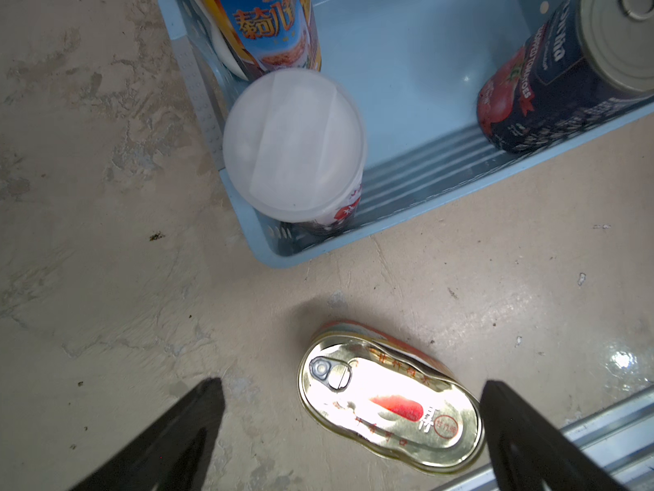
Input: Sideways move to line up with the dark can located at (609,53), please.
[a] 130 millimeters left [b] 130 millimeters right
Output: [b]
Input: For this image, determine the depth of the steel pull-tab can located at (382,394).
[a] 436 millimeters [b] 201 millimeters
Output: [b]
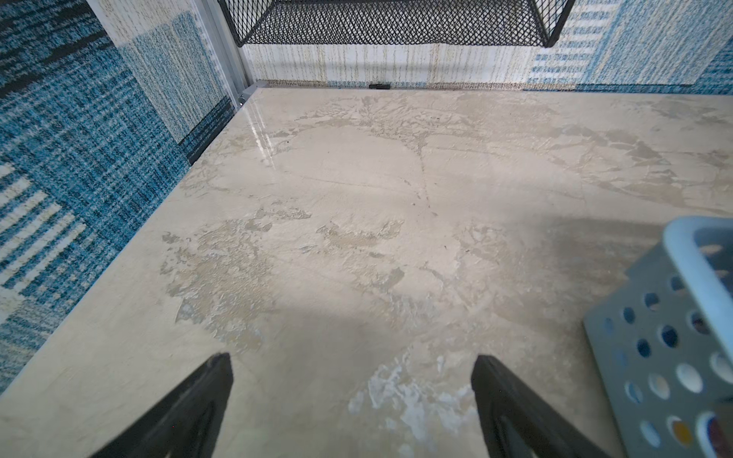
Input: Sideways move to line up with the basket located at (647,318), please.
[a] 133 millimeters left [b] 133 millimeters right
Output: [b]
Input: For this image, determine the depth of the basket located at (647,318).
[a] 47 millimeters [b] 116 millimeters [c] 183 millimeters [d] 74 millimeters
Output: [b]
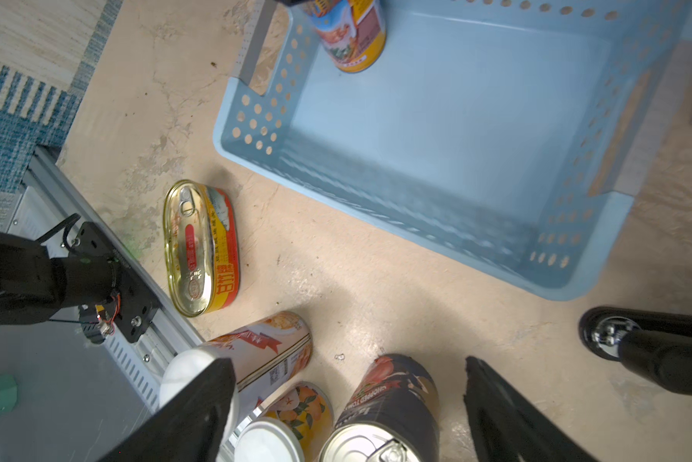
Input: Sideways move to line up with the yellow can located at (202,254), please.
[a] 168 millimeters right [b] 168 millimeters left
Output: [b]
Input: For this image, determine the depth of the basket located at (486,145).
[a] 139 millimeters [b] 241 millimeters
Output: [b]
